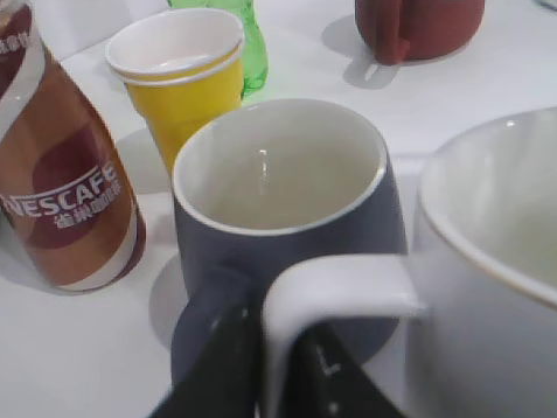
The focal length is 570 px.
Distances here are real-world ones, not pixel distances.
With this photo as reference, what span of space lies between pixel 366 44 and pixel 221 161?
0.248 meters

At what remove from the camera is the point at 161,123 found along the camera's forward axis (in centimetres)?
29.8

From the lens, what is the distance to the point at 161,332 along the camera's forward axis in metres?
0.252

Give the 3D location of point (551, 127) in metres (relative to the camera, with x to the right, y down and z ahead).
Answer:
(0.055, -0.016, 0.118)

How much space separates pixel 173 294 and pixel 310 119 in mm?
105

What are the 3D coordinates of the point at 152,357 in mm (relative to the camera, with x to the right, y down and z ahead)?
(-53, 63, 242)

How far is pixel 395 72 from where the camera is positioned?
0.398 m

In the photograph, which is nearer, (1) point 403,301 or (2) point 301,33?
(1) point 403,301

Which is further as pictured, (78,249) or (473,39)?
(473,39)

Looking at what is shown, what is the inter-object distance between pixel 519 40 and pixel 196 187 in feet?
0.974

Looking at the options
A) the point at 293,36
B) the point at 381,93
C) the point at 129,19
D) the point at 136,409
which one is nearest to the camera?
the point at 136,409

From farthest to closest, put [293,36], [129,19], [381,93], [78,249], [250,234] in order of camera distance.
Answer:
[129,19]
[293,36]
[381,93]
[78,249]
[250,234]

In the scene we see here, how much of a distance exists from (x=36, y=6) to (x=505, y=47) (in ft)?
1.182

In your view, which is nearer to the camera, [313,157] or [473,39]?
[313,157]

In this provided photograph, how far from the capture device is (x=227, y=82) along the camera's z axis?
28.9 cm

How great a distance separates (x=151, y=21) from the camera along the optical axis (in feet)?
1.028

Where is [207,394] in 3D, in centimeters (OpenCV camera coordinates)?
(-1.0, 2.7, 8.4)

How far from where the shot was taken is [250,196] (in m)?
0.241

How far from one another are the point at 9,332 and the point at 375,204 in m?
0.183

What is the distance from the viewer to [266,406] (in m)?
0.103

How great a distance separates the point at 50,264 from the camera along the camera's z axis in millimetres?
262

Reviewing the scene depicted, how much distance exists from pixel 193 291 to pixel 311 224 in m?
0.054

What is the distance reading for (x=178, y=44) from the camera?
31.4 cm
